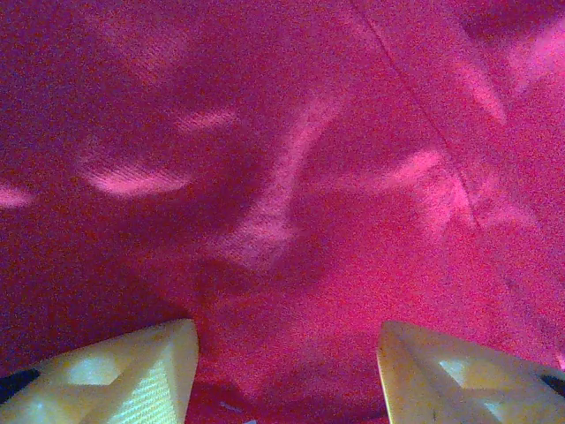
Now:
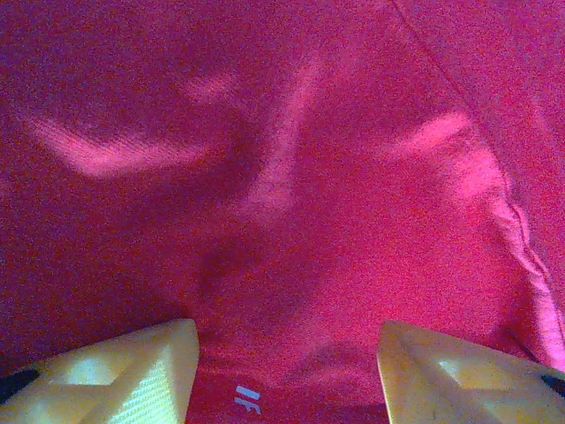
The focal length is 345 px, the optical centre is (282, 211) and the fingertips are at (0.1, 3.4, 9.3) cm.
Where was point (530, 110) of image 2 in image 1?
[496, 145]
